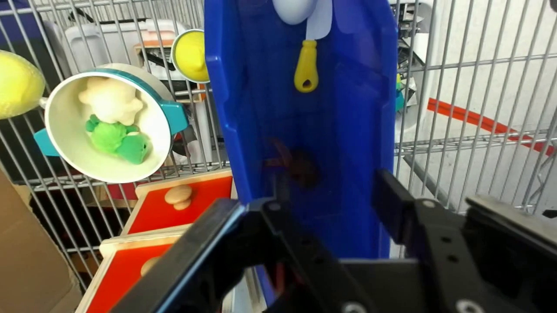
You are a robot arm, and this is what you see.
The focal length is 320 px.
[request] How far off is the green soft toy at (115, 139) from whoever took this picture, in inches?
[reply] 14.2 inches
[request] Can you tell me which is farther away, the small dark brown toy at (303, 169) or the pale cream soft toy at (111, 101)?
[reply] the small dark brown toy
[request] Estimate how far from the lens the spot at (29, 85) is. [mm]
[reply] 328 millimetres
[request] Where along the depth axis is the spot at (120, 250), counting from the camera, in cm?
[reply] 32.2 centimetres
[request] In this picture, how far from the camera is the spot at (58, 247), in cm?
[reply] 48.3 centimetres
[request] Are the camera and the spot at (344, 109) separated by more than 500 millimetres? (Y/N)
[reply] N
